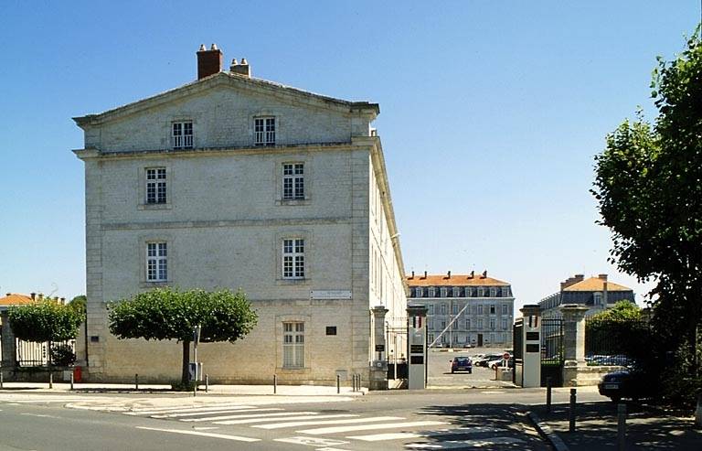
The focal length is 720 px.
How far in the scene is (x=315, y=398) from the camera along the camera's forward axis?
80.8 ft

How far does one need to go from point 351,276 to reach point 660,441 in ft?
58.1

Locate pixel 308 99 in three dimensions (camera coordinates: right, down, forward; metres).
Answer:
(-1.78, -5.29, 30.20)

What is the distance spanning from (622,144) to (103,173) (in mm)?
21956

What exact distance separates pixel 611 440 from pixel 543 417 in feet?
13.0

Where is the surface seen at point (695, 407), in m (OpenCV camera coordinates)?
(8.46, 4.47, 17.69)

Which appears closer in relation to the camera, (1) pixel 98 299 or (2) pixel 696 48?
(2) pixel 696 48

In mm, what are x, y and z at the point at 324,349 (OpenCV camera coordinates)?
(-1083, 5168, 29922)

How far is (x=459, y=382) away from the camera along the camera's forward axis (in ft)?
118

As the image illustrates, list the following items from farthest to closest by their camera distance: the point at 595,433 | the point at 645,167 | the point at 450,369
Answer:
the point at 450,369 → the point at 645,167 → the point at 595,433

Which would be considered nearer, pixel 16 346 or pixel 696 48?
pixel 696 48

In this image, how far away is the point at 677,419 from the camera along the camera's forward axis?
16375mm

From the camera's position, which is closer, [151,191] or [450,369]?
[151,191]

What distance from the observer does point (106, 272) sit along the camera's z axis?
3191 cm

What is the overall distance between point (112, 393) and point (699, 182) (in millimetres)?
21301

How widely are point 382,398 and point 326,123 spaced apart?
39.6ft

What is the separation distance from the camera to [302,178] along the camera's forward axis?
30719 mm

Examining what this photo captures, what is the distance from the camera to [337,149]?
3022 centimetres

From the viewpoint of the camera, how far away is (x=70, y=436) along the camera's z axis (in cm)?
1416

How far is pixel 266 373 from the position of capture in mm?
30344

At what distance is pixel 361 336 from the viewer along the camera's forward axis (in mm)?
29609

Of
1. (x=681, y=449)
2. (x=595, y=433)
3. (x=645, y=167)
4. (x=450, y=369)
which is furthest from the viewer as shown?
(x=450, y=369)

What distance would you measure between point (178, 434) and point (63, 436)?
2220mm
